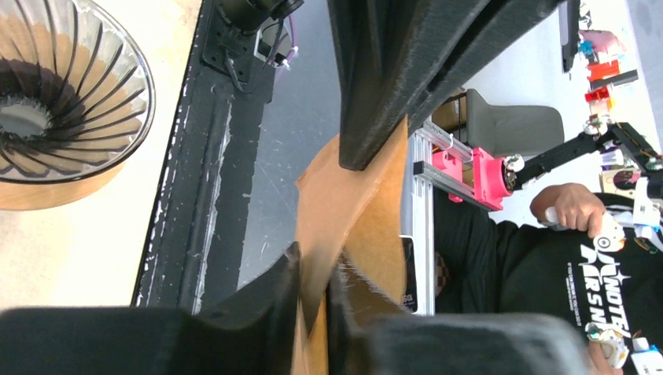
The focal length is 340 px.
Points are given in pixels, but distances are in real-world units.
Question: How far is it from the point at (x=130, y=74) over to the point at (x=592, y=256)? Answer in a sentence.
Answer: Measured in 3D, the distance from the point at (x=130, y=74) to the point at (x=592, y=256) is 1008 millimetres.

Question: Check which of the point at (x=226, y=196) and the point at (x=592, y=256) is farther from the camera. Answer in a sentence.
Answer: Of the point at (x=226, y=196) and the point at (x=592, y=256), the camera is farther from the point at (x=592, y=256).

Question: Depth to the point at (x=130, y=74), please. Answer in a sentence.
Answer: Along the camera's viewing axis, the point at (x=130, y=74) is 205 millimetres out.

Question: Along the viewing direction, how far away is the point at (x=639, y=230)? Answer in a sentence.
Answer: The picture puts the point at (x=639, y=230) at a depth of 767 millimetres.

